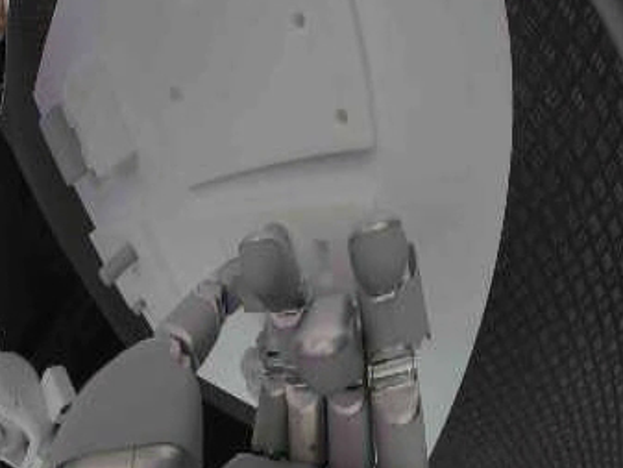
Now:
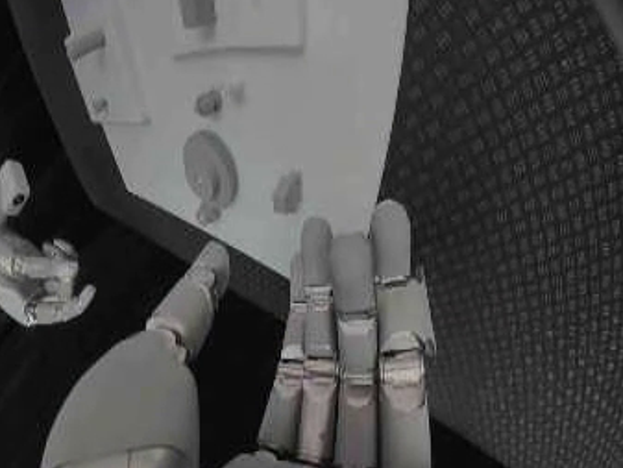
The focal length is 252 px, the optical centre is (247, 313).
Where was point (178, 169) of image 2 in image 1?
[231, 366]
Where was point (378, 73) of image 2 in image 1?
[456, 328]
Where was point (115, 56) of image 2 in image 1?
[149, 269]
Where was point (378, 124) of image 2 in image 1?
[452, 366]
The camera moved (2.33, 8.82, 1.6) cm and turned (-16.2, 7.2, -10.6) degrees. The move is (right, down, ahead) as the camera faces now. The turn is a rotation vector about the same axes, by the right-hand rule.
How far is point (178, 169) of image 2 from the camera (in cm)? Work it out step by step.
Match in image 1: (231, 366)
Lens distortion: too large to triangulate
Depth by eye ≈ 25.2 cm
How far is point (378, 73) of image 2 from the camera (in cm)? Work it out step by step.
Match in image 1: (456, 328)
Lens distortion: too large to triangulate
Depth by eye ≈ 9.1 cm
